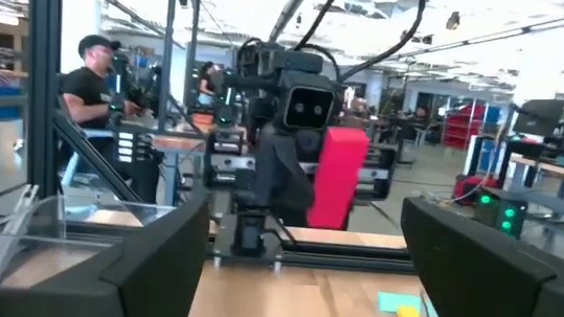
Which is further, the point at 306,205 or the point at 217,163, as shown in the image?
the point at 217,163

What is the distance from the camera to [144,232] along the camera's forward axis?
0.254ft

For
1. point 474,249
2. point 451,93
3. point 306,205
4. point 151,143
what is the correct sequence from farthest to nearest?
point 451,93 > point 151,143 > point 306,205 > point 474,249

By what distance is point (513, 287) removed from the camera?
0.212ft

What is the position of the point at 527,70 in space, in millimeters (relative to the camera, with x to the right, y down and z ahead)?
(3392, -1212, 4639)

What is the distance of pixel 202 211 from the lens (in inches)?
3.81

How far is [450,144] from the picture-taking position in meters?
5.211

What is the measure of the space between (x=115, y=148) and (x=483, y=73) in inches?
200.58

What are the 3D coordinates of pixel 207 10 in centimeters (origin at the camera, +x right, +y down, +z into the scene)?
(-97.5, -193.8, 440.4)

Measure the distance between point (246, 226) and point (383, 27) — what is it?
4.923 meters

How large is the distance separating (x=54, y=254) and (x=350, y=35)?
16.369 ft

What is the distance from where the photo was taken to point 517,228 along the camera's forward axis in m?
3.017

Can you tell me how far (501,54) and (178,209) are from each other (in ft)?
19.148

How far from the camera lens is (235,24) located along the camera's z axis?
14.778 feet

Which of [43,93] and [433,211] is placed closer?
[433,211]

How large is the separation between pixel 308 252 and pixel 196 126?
162.6cm

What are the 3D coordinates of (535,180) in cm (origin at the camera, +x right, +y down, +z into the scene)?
(254.3, 22.1, 339.7)

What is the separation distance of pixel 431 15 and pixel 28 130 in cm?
531.6

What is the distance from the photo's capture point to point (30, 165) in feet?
1.794

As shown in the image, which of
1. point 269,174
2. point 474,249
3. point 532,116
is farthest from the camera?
point 532,116

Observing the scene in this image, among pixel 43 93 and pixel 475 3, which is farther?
pixel 475 3

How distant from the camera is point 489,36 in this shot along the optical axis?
4659 mm

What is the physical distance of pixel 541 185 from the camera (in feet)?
11.641
